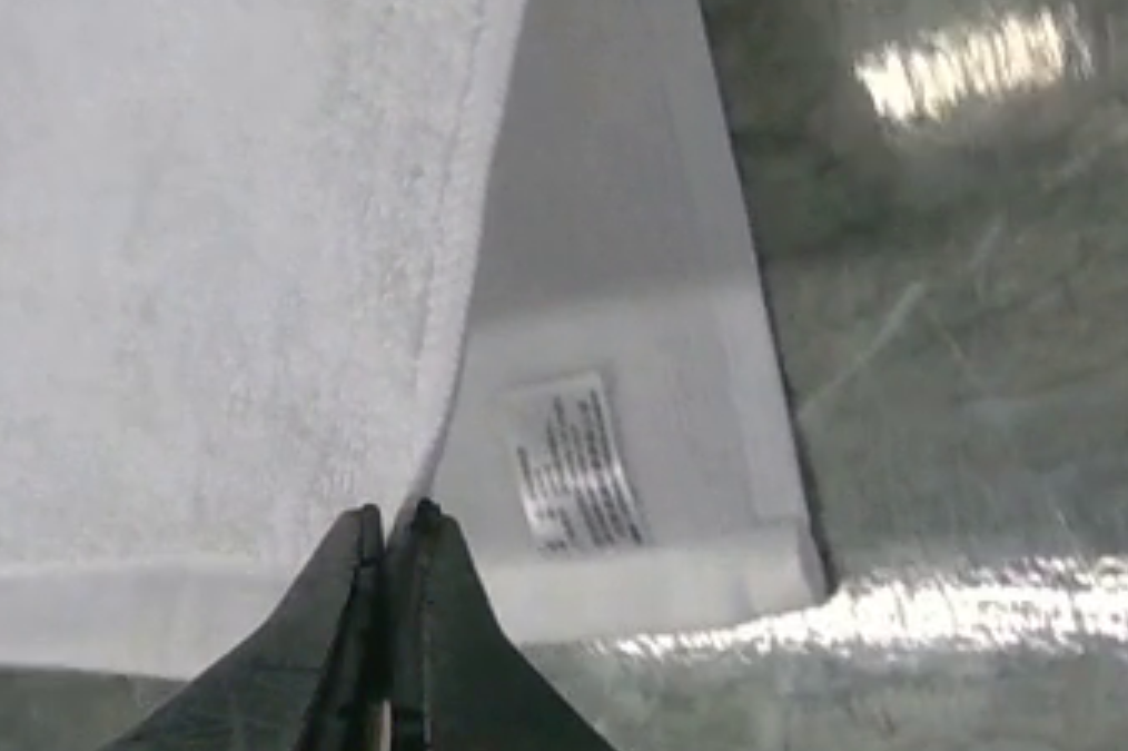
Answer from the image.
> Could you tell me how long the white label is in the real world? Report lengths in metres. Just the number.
0.032
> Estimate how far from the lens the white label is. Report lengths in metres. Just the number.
0.247
